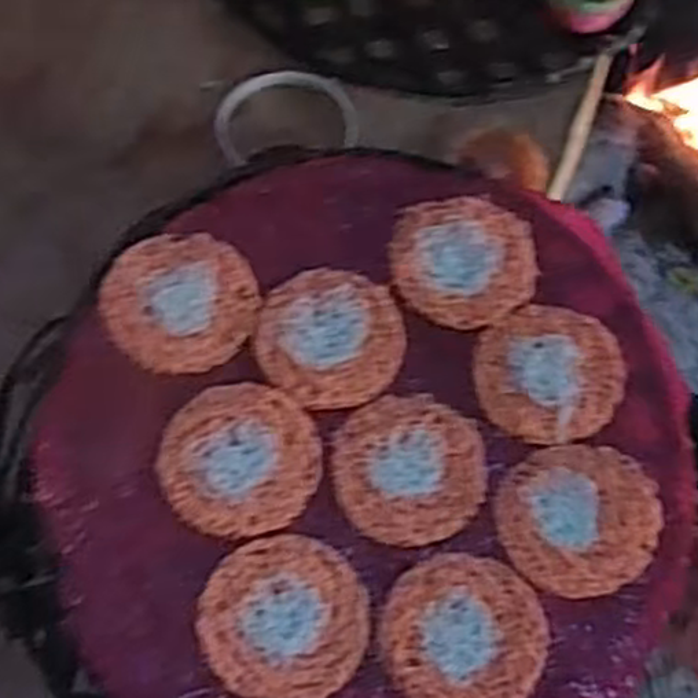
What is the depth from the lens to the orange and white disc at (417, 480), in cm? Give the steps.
Edges: (330, 466), (487, 467)
Real span across the line of sight ≈ 8.4 cm
Span in pixels = √((487 - 330)² + (467 - 466)²) = 157 px
Focal length ≈ 1000 px
Distance = focal length · real span / span in pixels = 1000 · 8.4 / 157 = 53.5 cm
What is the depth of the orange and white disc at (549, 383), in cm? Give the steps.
Edges: (472, 372), (627, 372)
Real span across the line of sight ≈ 8.6 cm
Span in pixels = 627 - 472 = 155 px
Distance = focal length · real span / span in pixels = 1000 · 8.6 / 155 = 55.5 cm
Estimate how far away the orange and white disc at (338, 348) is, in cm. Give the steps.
Edges: (252, 338), (406, 338)
Real span across the line of sight ≈ 8.6 cm
Span in pixels = 406 - 252 = 154 px
Distance = focal length · real span / span in pixels = 1000 · 8.6 / 154 = 55.8 cm
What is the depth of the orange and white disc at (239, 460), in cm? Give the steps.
Edges: (154, 464), (322, 464)
Real span across the line of sight ≈ 8.7 cm
Span in pixels = 322 - 154 = 168 px
Distance = focal length · real span / span in pixels = 1000 · 8.7 / 168 = 51.8 cm
